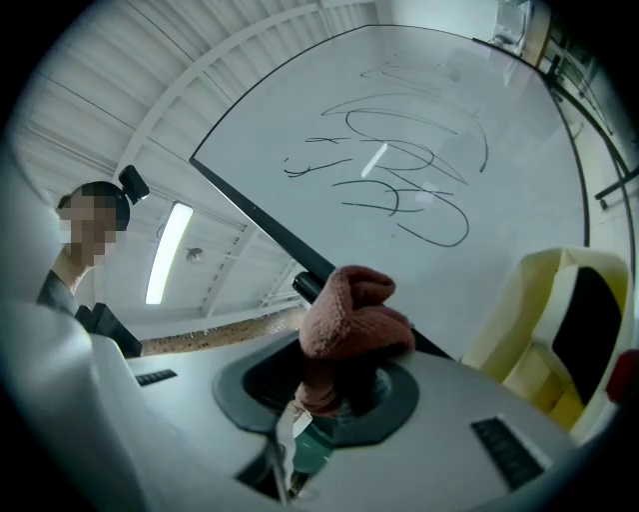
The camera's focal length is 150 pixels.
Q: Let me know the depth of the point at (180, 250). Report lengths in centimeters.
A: 140.3 cm from the camera.
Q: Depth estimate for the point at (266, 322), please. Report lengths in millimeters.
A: It's roughly 3000 mm from the lens.
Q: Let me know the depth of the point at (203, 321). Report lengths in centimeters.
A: 193.8 cm or so.
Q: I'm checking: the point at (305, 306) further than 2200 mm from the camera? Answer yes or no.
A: yes
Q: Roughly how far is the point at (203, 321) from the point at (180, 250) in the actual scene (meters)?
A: Just about 1.253 m.
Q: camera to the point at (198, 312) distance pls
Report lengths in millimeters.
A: The point at (198, 312) sits about 2053 mm away.
